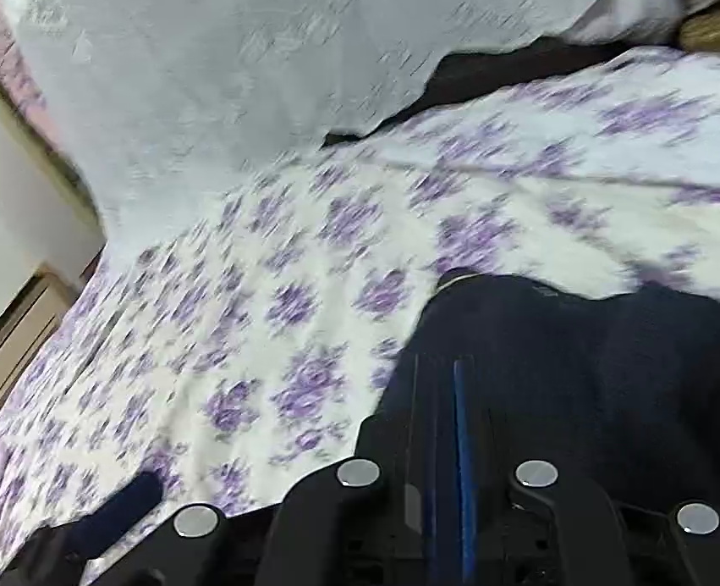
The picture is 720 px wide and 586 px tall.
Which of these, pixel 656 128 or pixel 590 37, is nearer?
pixel 656 128

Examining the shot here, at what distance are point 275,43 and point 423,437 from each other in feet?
2.052

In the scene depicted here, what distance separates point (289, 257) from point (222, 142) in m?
0.396

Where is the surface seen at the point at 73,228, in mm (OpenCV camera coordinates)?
(-1028, -198, 1636)

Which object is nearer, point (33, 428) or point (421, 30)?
point (421, 30)

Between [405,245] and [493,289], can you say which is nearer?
[493,289]

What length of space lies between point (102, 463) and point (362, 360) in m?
0.327

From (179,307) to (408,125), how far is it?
35.4 cm

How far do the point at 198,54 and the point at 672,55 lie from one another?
619 mm

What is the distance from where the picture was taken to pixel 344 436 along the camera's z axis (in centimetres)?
31.0

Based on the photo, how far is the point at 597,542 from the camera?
60 millimetres

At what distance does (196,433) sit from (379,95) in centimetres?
43.3

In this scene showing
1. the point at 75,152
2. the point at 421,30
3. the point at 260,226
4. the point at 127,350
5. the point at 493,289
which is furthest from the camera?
the point at 75,152

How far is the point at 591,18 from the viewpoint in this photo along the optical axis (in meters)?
0.381

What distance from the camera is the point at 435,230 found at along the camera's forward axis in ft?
1.244

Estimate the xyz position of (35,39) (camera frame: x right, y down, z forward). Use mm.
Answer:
(-692, -482, 822)

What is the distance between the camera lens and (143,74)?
75.5 cm

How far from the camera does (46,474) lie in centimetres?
55.1

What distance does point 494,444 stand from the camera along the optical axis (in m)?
0.089

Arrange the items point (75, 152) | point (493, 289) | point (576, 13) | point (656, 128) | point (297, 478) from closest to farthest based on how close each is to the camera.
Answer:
point (493, 289), point (656, 128), point (297, 478), point (576, 13), point (75, 152)

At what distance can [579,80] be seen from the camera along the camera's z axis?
38.2 centimetres

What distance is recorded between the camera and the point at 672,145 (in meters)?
0.236

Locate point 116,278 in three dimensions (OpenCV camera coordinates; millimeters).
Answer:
(-498, -19, 975)
